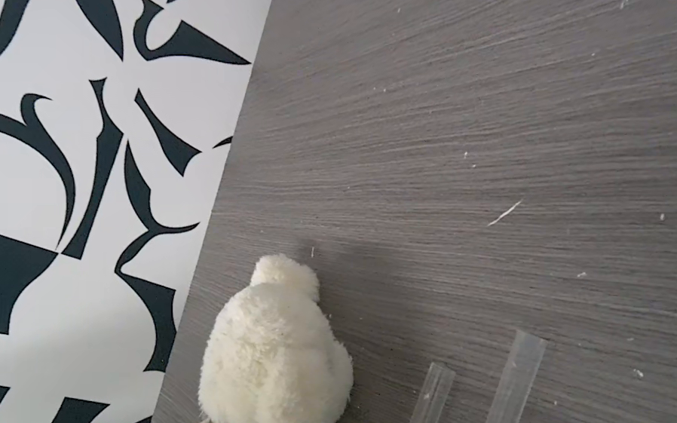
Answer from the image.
Operator: Between the spot at pixel (478, 170) and the plush dog near (269, 390), what's closest to the camera? Tell me briefly.
Robot: The plush dog near (269, 390) is closest.
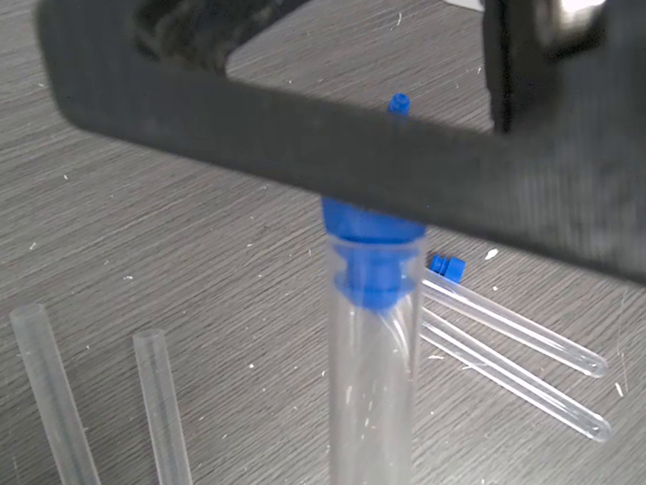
Operator: Between the spot at pixel (58, 272) and the spot at pixel (138, 478), what's closest to the camera? Tell me briefly.
Robot: The spot at pixel (138, 478) is closest.
